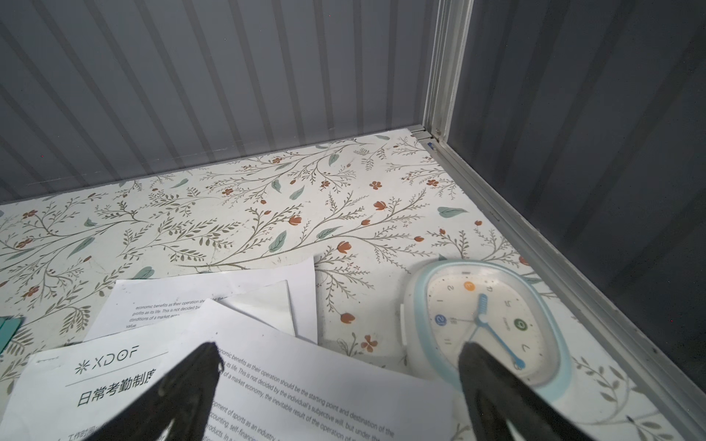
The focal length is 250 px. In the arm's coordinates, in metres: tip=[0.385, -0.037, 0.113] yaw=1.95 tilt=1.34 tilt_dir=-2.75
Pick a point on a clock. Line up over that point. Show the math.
Clock: pixel (485, 324)
Spot straight below the gripper: (349, 427)
Offset right in the picture ≈ 0.095 m
Offset up in the picture ≈ 0.041 m
Picture right, in the arm's axes = (cos(yaw), sin(yaw)) = (cos(1.95), sin(1.95)) = (-0.370, 0.929)
Picture up, in the arm's axes = (-sin(yaw), cos(yaw)) = (-0.929, -0.370)
Move = offset right × picture right + offset up × picture up = 0.095 × (-0.370, 0.929) + 0.041 × (-0.929, -0.370) = (-0.073, 0.073) m
Target = tip + move = (0.385, -0.037) + (-0.073, 0.073) = (0.312, 0.036) m
Length of the move = √((-0.073)² + 0.073²) = 0.103 m
Lined up before moving (within 0.02 m)? 0.103 ≥ 0.02, so no
